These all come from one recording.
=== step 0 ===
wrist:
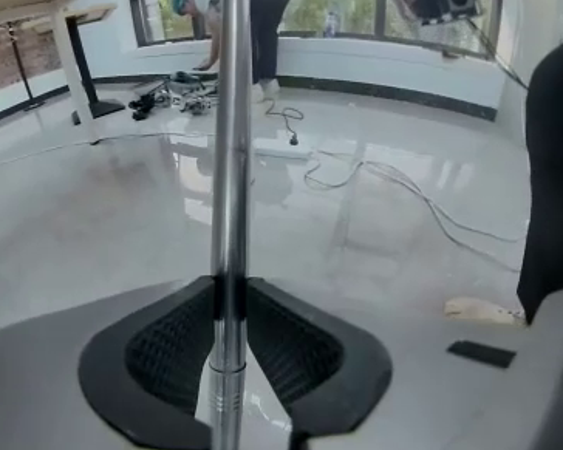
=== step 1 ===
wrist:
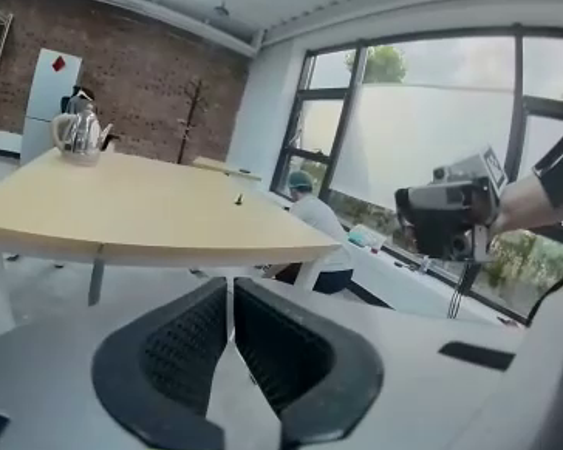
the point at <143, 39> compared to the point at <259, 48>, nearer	The point at <143, 39>
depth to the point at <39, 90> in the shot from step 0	1537 millimeters
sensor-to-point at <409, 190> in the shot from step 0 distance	717 millimeters
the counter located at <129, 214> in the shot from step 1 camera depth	489 millimeters
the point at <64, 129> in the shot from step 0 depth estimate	985 millimeters
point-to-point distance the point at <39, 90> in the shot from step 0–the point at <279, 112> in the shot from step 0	3062 millimeters
